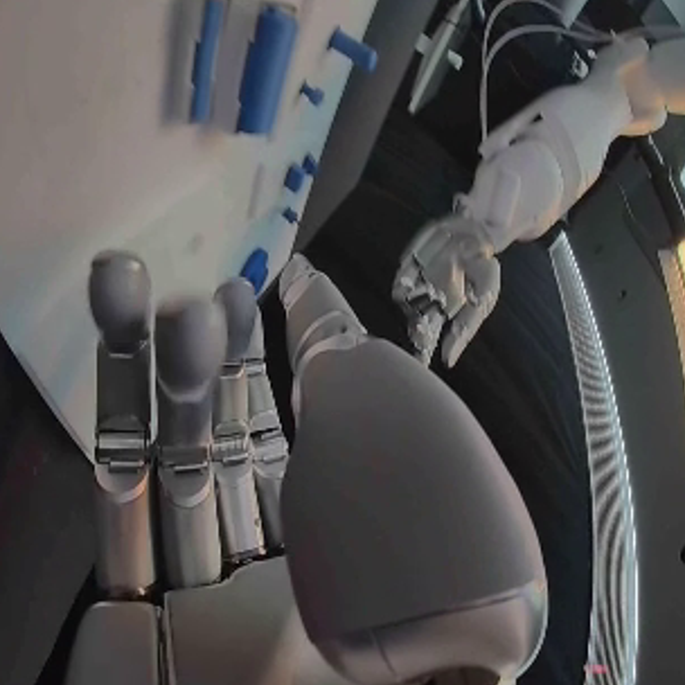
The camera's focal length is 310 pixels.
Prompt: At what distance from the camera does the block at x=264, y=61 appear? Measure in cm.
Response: 13.7 centimetres

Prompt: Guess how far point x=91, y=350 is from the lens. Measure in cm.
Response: 14.7 centimetres

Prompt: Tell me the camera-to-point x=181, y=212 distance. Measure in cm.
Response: 17.9 centimetres

